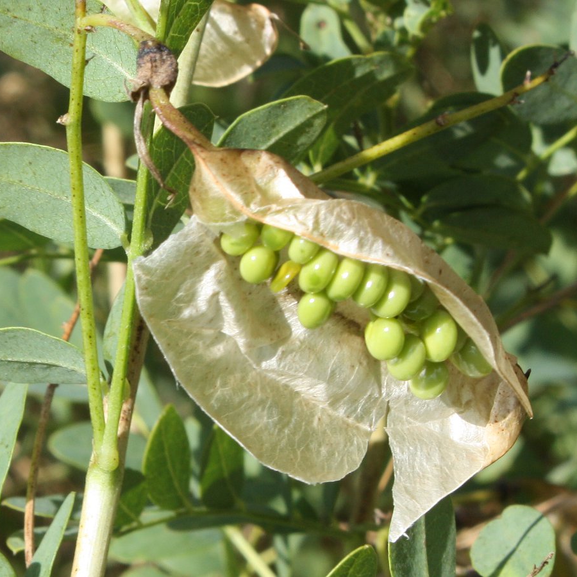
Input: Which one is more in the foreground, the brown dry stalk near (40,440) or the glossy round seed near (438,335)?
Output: The glossy round seed.
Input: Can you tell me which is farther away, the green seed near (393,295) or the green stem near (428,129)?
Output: The green stem.
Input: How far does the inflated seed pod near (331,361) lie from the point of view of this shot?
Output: 14.3 cm.
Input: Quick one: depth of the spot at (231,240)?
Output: 13.2 cm.
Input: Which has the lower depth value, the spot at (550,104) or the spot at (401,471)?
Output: The spot at (401,471).
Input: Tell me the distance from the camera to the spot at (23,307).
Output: 21.2 cm.
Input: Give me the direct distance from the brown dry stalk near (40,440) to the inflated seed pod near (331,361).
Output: 4.2 cm.
